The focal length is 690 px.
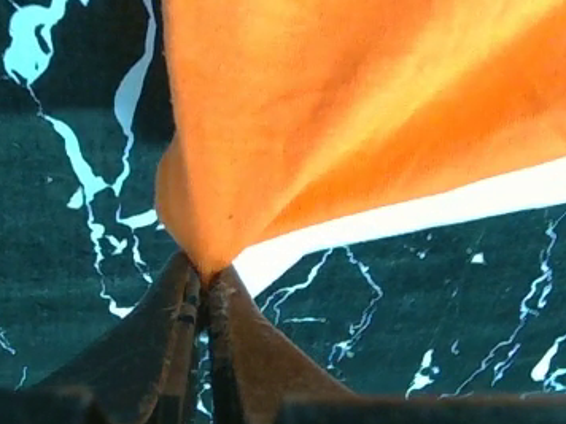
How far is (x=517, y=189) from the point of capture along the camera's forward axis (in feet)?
0.804

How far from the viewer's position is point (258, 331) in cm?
9.9

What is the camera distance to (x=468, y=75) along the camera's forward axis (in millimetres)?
189

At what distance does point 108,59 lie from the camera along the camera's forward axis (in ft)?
0.547

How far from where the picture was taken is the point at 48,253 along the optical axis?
20.1 centimetres

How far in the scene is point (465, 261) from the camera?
0.865 feet

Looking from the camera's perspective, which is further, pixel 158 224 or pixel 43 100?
pixel 158 224

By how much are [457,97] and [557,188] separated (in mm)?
80

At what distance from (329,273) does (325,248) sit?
14 millimetres

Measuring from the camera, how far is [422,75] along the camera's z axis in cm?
17.9

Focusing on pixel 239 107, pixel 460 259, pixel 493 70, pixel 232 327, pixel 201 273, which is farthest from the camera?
pixel 460 259

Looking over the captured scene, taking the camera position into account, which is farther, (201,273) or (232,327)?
(201,273)

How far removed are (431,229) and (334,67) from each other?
9.6 cm

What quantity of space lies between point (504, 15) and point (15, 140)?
5.21 inches

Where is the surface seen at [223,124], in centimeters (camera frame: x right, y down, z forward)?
(-1.4, -2.0, 15.6)

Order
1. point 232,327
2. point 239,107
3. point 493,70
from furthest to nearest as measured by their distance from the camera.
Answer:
point 493,70 > point 239,107 > point 232,327

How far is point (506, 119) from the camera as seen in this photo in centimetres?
20.0

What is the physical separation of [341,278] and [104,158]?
0.332 ft

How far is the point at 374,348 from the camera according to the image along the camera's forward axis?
0.933ft

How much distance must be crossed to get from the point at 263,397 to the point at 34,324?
0.543 feet

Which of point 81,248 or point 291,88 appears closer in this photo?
point 291,88

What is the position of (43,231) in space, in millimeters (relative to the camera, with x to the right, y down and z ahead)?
(-70, 6, 195)

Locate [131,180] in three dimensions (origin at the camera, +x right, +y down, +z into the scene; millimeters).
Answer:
(-44, -9, 193)
